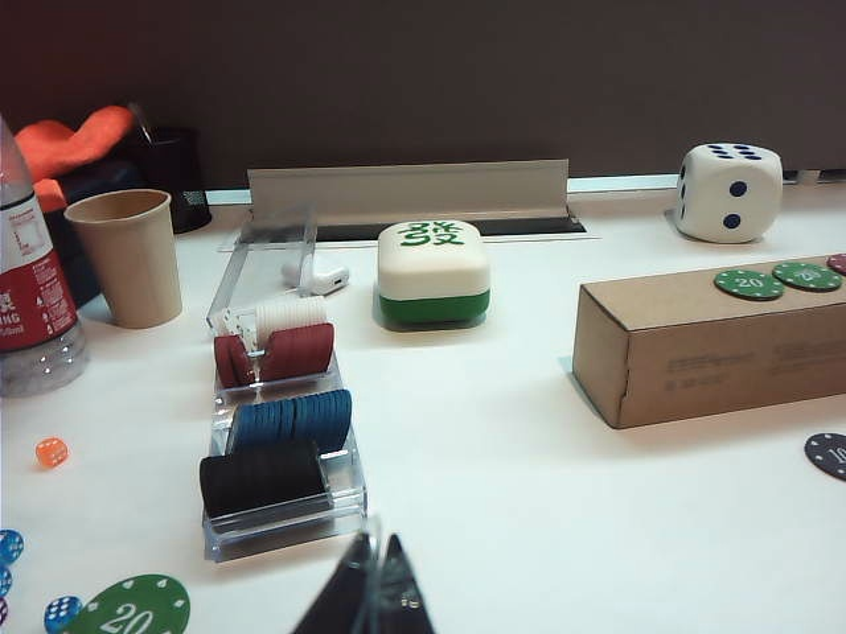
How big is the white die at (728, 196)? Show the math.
Actual span ≈ 10.2 cm
Opposite edges: (722, 241), (736, 143)
Span in pixels = √((736 - 722)² + (241 - 143)²) = 99 px
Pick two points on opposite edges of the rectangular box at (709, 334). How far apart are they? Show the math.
Actual span ≈ 8.9 cm
Opposite edges: (702, 271), (719, 413)
Span in pixels = √((719 - 702)² + (413 - 271)²) = 143 px
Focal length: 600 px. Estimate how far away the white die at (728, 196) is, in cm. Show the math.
Depth = focal length · actual span / span in pixels = 600 · 10.2 / 99 = 61.8 cm
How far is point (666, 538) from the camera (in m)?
0.286
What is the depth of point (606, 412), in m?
0.360
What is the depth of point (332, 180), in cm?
69.0
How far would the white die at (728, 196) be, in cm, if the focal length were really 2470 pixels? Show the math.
Depth = focal length · actual span / span in pixels = 2470 · 10.2 / 99 = 254.5 cm
